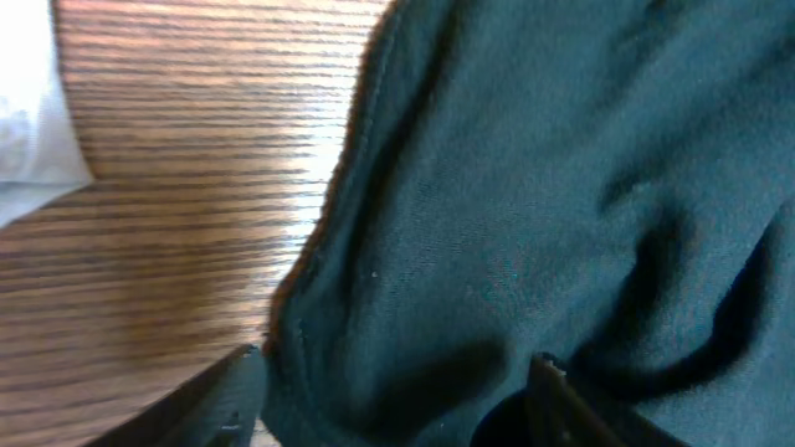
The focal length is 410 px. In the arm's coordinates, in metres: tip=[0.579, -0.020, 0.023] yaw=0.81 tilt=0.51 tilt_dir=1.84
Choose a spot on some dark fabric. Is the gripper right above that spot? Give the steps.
Dark fabric: pixel (562, 216)
Spot straight below the gripper: (375, 340)
Error right in the picture ≈ 0.060 m
Error up in the picture ≈ 0.036 m
Picture right, in the arm's axes = (cos(yaw), sin(yaw)) = (cos(0.81), sin(0.81)) = (0.689, 0.724)
Picture up, in the arm's axes = (-sin(yaw), cos(yaw)) = (-0.724, 0.689)
Move = error right · picture right + error up · picture up = 0.060 · (0.689, 0.724) + 0.036 · (-0.724, 0.689) = (0.015, 0.068) m
Goal = tip + move = (0.579, -0.020) + (0.015, 0.068) = (0.594, 0.048) m
Length of the move = √(0.015² + 0.068²) = 0.070 m
Lined up (within 0.02 m)? 0.070 ≥ 0.02, so no
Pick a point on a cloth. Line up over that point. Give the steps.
Cloth: pixel (42, 165)
Spot straight below the gripper: (375, 340)
Error right in the picture ≈ -0.078 m
Error up in the picture ≈ 0.046 m
Picture right, in the arm's axes = (cos(yaw), sin(yaw)) = (cos(0.81), sin(0.81)) = (0.689, 0.724)
Picture up, in the arm's axes = (-sin(yaw), cos(yaw)) = (-0.724, 0.689)
Move = error right · picture right + error up · picture up = -0.078 · (0.689, 0.724) + 0.046 · (-0.724, 0.689) = (-0.087, -0.025) m
Goal = tip + move = (0.579, -0.020) + (-0.087, -0.025) = (0.492, -0.045) m
Length of the move = √((-0.087)² + (-0.025)²) = 0.091 m
Already lined up (within 0.02 m)? 0.091 ≥ 0.02, so no
